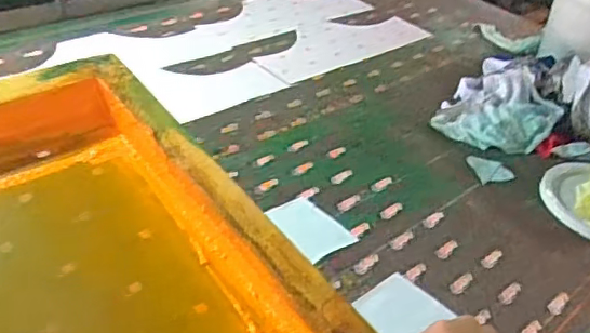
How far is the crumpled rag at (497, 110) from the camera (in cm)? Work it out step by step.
Edges: (431, 117), (563, 116)
True span ~ 24.5 cm
Span in pixels = sqrt((563 - 431)**2 + (117 - 116)**2) = 132 px
Focal length ~ 620 px
Depth = focal length * true span / span in pixels = 620 * 24.5 / 132 = 115.1 cm
